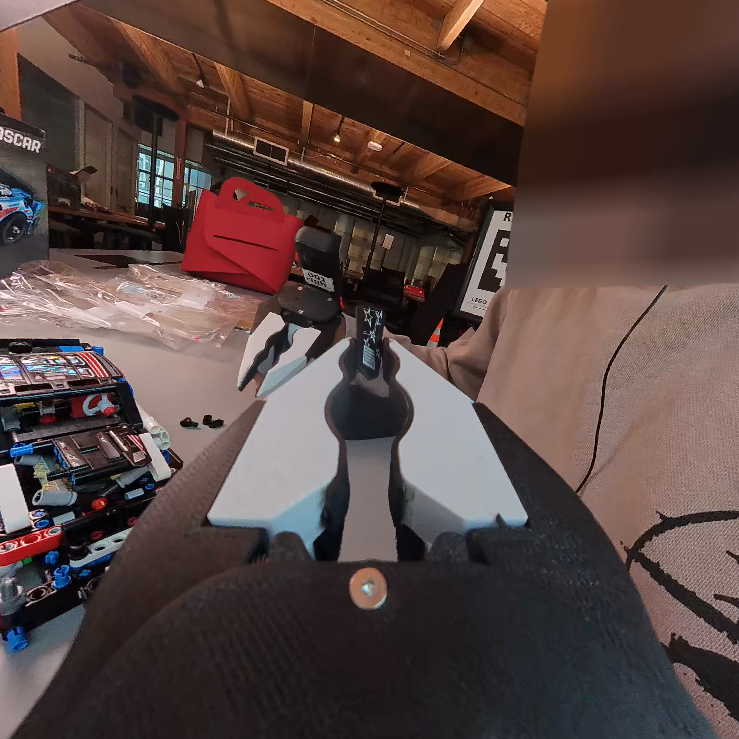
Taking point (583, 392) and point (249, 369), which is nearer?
point (583, 392)

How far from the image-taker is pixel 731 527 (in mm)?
153

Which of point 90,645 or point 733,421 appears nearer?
point 90,645

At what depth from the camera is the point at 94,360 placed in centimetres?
24.7

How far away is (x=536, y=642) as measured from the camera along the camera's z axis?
0.044 metres

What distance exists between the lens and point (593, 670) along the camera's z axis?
42mm

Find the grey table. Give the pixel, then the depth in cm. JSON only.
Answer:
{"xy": [189, 374], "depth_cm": 42.9}

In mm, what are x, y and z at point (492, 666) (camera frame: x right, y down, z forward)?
(16, 40, 42)

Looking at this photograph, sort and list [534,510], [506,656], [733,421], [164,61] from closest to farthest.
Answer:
[506,656] < [534,510] < [733,421] < [164,61]

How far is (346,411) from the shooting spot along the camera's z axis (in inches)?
15.31

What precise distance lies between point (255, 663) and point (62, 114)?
22.916 ft

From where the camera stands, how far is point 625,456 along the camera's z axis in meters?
0.201

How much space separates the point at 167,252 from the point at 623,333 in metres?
1.707

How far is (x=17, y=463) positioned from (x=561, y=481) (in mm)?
272

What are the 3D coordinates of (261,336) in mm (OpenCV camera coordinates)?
(-118, -35, 346)

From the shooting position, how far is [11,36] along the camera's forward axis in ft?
8.913

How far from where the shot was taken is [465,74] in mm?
3447

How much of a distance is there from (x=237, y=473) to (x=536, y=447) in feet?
0.818
